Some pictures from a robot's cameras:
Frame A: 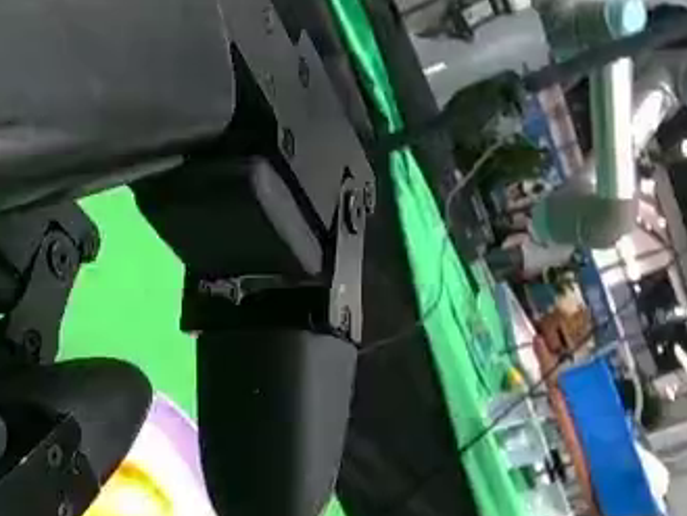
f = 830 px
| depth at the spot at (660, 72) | 1.83 m |
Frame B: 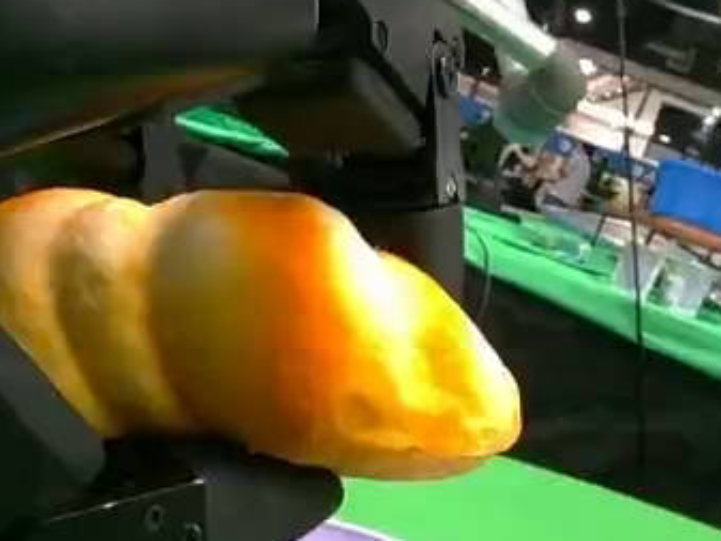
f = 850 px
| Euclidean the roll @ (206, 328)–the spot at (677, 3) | 6.01 m |
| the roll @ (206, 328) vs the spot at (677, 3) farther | the spot at (677, 3) |
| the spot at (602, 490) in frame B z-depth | 0.55 m |
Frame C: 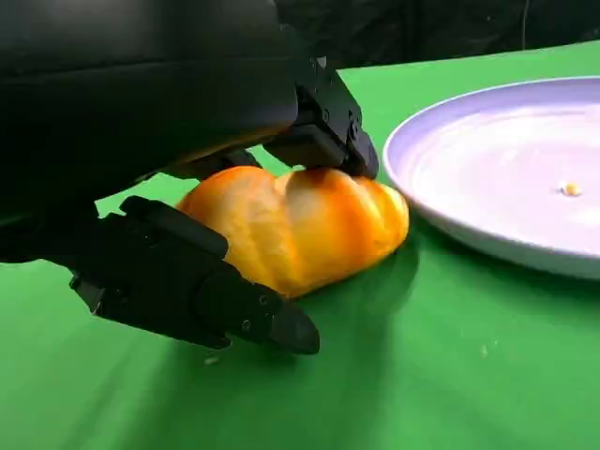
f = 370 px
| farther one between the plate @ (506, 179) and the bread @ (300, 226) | the plate |
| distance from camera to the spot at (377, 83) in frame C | 0.43 m |
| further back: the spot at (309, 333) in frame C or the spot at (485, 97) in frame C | the spot at (485, 97) in frame C |
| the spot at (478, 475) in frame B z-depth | 0.50 m |
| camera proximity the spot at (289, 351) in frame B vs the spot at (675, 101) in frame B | the spot at (289, 351) in frame B |
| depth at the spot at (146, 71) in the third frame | 0.06 m |
